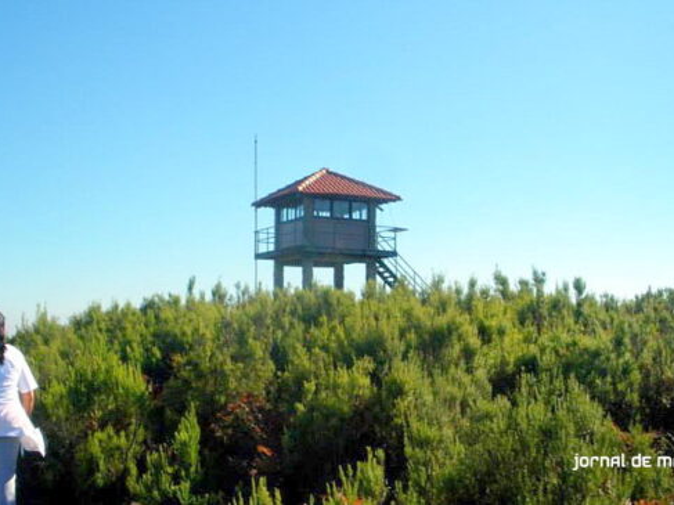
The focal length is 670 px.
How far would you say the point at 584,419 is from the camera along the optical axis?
5324mm

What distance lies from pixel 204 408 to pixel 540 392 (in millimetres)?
3611

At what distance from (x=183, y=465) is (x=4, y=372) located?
188cm

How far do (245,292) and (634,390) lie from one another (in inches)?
266

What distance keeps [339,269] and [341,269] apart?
70 millimetres

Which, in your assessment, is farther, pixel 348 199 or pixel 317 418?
pixel 348 199

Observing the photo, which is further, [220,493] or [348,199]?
[348,199]

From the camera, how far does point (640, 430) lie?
5.49 metres

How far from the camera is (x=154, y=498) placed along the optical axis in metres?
6.27

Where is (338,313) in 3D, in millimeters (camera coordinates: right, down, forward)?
(19, 924, 10216)

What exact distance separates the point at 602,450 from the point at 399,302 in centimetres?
560

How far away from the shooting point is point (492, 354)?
7694mm

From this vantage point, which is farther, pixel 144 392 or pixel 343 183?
pixel 343 183

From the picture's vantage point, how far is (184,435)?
21.4ft

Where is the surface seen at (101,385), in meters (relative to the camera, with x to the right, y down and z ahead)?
(-2.68, 1.51, 7.59)

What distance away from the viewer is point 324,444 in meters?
6.28

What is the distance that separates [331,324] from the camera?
9.04 metres

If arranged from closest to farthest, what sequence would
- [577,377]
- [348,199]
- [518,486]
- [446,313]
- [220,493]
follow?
[518,486], [220,493], [577,377], [446,313], [348,199]

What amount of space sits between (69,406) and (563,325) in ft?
21.1

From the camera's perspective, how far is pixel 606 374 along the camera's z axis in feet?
23.3

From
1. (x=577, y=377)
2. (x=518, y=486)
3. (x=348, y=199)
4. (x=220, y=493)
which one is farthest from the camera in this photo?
(x=348, y=199)

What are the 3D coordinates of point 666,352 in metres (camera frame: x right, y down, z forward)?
(3.56, 1.08, 7.38)

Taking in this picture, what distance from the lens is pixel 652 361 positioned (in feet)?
24.5
